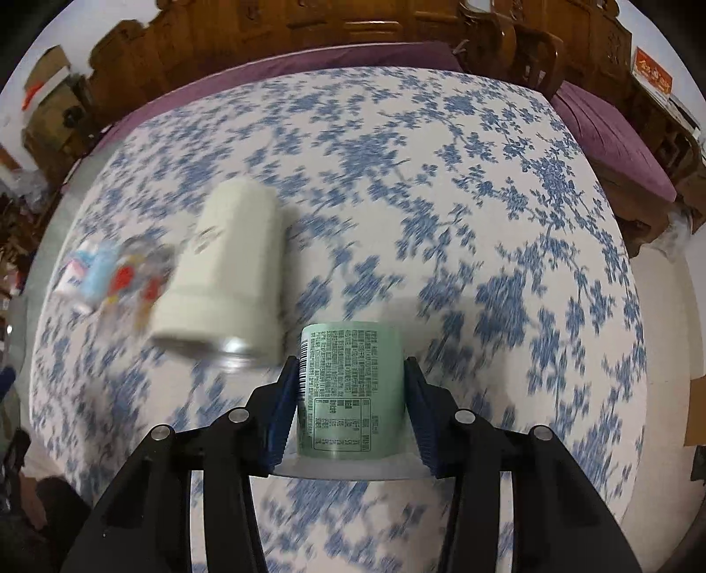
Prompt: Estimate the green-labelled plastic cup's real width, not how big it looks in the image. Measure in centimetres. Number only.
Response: 4.0

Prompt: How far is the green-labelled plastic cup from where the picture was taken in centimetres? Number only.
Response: 9.6

